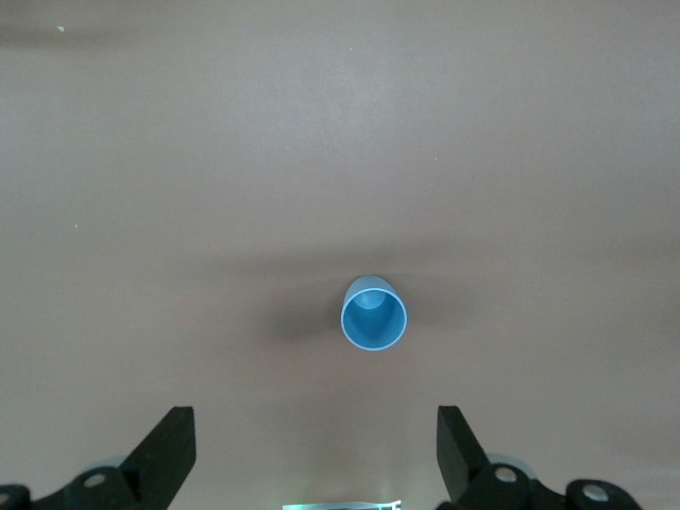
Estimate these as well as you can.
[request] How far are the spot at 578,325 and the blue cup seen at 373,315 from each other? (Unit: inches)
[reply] distance from the spot at 578,325 to the blue cup seen at 373,315 is roughly 12.0 in
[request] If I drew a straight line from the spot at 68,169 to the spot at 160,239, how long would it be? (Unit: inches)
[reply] The actual distance between the spot at 68,169 and the spot at 160,239 is close to 5.9 in.
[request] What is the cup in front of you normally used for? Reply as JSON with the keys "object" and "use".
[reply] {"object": "cup", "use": "holding drinks"}
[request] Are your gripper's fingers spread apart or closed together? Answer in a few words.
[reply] Spread apart.
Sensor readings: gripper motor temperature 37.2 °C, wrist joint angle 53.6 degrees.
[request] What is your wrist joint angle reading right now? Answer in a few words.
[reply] 53.6 degrees.
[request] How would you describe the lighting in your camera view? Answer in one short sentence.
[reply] The lighting is soft and rather dim, with faint, blurry shadows on the surface.
